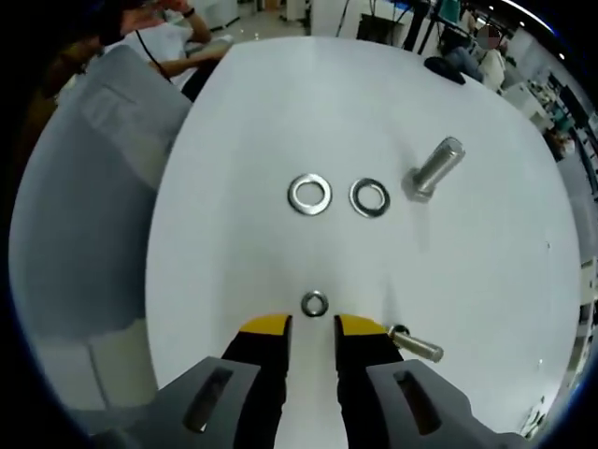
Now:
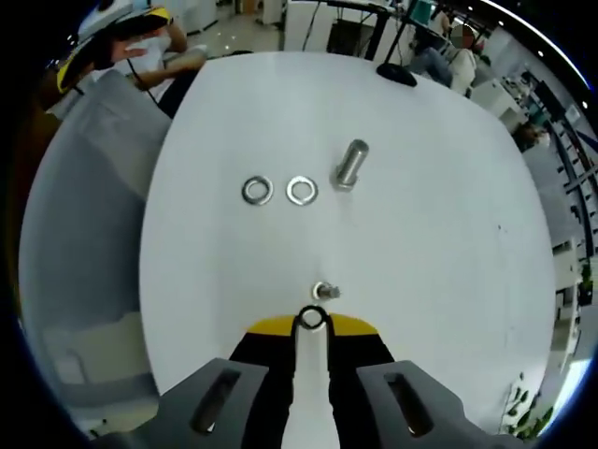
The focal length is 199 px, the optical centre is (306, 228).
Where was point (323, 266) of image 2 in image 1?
[395, 300]
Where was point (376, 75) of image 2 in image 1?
[425, 69]
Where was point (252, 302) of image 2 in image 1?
[300, 347]
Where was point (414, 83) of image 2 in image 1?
[462, 81]
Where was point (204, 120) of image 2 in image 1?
[234, 103]
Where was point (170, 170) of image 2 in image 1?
[189, 162]
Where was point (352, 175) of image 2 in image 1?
[434, 182]
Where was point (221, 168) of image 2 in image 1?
[258, 161]
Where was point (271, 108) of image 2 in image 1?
[318, 92]
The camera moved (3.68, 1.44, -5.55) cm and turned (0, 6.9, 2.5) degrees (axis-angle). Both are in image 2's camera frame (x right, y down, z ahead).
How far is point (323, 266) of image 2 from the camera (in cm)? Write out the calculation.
Match in image 1: (395, 300)
Lens distortion: too large to triangulate
Estimated depth ~ 19.8 cm
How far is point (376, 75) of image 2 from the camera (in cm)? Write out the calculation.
Match in image 1: (425, 69)
Lens distortion: too large to triangulate
Estimated depth ~ 33.7 cm
